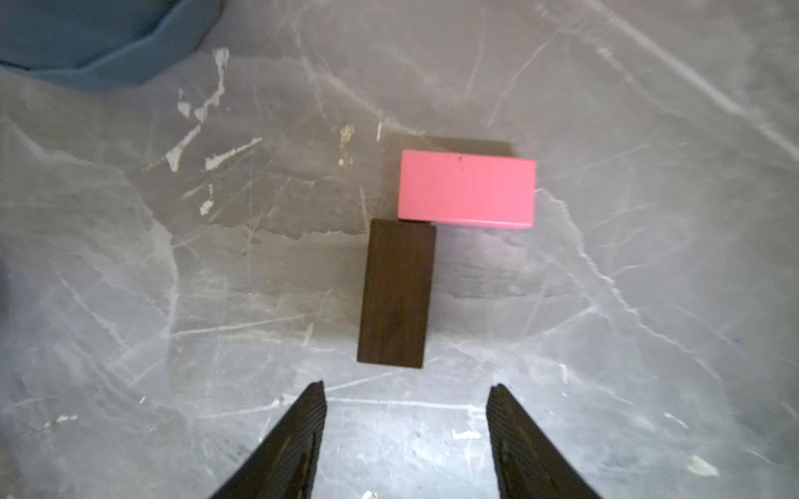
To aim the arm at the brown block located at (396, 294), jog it 0.2 centimetres to the left and 1.4 centimetres up.
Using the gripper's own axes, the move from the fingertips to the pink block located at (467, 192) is 2.9 centimetres to the right, 5.0 centimetres up and 5.6 centimetres forward.
